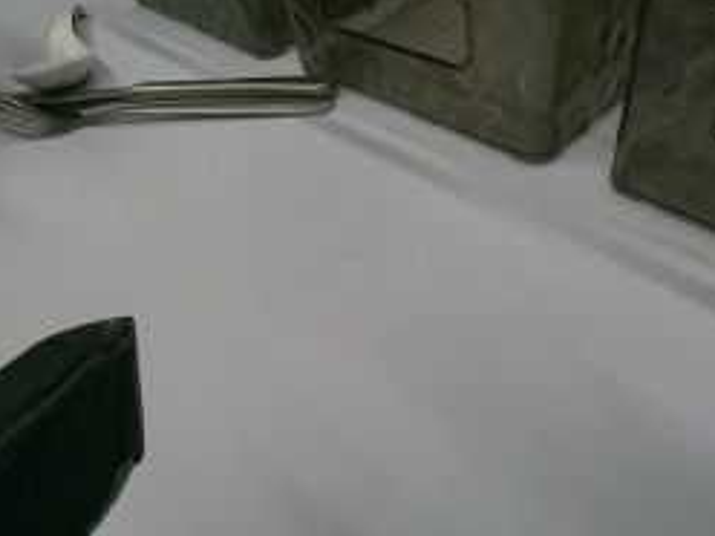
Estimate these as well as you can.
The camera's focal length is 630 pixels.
### Camera distance of the point at x=116, y=462 in centimeters? Format: JSON
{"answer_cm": 7.7}

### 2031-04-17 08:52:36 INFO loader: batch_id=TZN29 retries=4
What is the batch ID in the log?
TZN29

### Out of the point at x=572, y=361 and the point at x=105, y=142, which one is the farther away? Format: JSON
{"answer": "point at x=105, y=142"}

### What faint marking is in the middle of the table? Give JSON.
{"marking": "faint reddish ring"}

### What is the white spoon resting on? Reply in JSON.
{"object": "white spoon", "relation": "on", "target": "metal cutlery"}

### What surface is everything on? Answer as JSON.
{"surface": "smooth white tabletop"}

### Could you figure out which of the spot at pixel x=24, y=110 and the point at x=410, y=289 is farther away? Format: JSON
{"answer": "spot at pixel x=24, y=110"}

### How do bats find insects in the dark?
Many bats use echolocation, making calls and listening for the echoes.

### Give me the depth of the point at x=321, y=514. Use centimeters. Format: JSON
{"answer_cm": 16.0}

